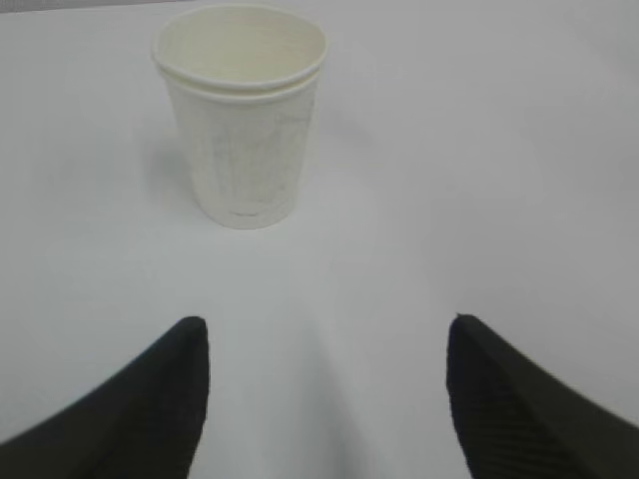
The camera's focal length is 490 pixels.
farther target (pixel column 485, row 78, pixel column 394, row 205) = pixel column 485, row 78
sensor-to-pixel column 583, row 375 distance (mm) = 204
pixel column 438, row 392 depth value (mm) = 193
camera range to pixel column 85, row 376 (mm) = 186
